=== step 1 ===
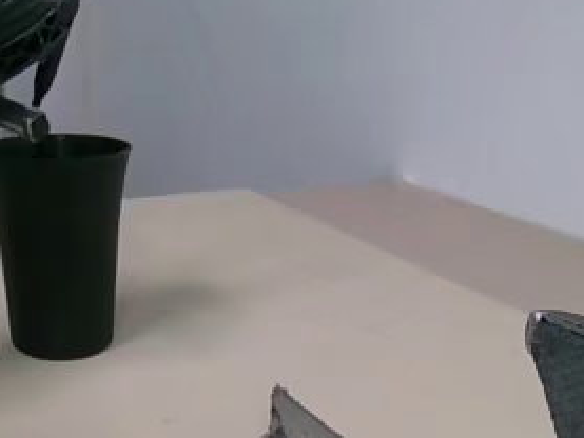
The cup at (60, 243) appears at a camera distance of 0.43 m.
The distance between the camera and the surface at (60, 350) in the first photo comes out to 0.45 m.
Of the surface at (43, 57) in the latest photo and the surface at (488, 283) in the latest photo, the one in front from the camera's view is the surface at (43, 57) in the latest photo.
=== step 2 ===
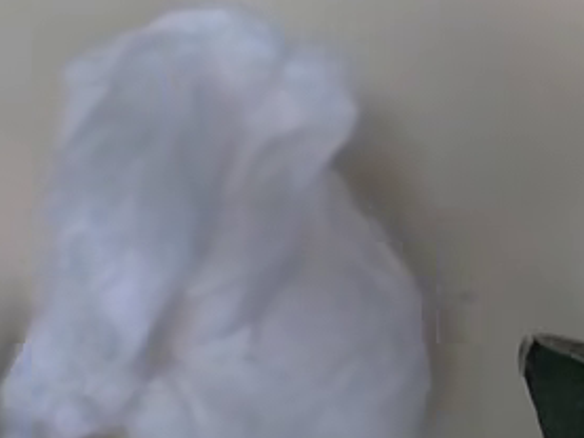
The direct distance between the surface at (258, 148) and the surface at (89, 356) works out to 0.04 m.
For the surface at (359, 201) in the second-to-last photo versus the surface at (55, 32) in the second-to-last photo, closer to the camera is the surface at (55, 32) in the second-to-last photo.
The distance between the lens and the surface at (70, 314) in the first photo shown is 0.45 m.
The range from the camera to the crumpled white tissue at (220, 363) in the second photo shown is 0.11 m.
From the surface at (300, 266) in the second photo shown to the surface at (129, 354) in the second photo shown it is 0.03 m.
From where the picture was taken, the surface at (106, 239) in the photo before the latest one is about 0.46 m away.
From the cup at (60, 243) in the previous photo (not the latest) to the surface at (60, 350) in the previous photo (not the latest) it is 0.06 m.
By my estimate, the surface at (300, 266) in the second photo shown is 0.11 m from the camera.
